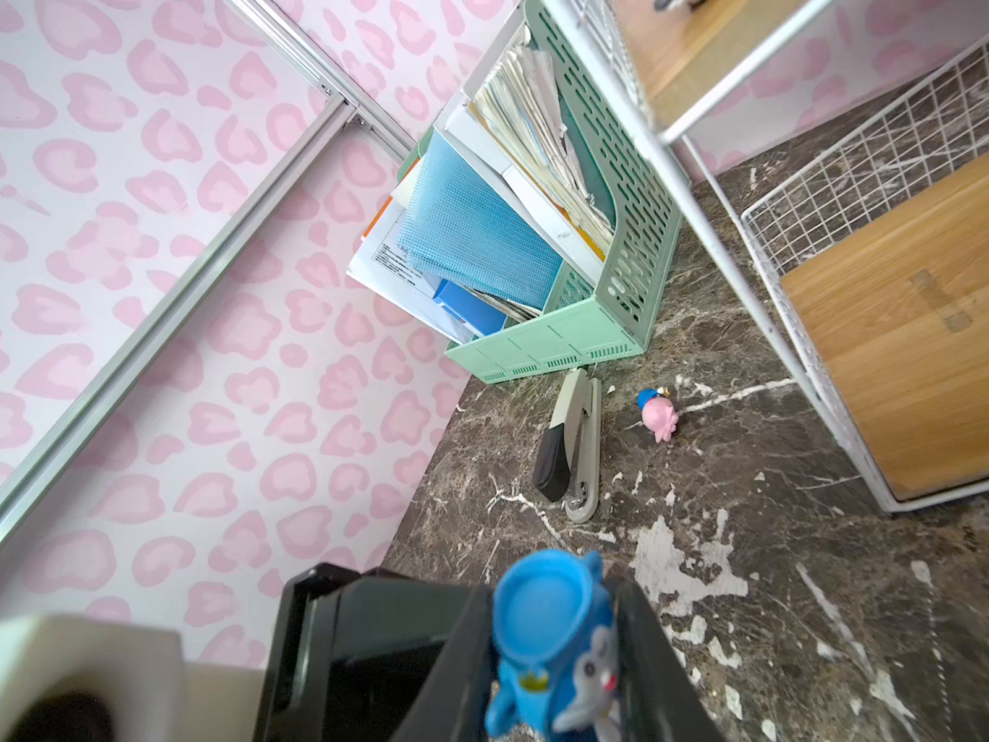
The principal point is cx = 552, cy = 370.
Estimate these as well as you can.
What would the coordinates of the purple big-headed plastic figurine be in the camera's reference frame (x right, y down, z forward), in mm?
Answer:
[91, 35, 357]
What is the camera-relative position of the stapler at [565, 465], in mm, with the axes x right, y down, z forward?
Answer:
[10, 79, 378]
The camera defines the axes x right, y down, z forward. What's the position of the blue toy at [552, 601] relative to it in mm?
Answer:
[0, 44, 86]
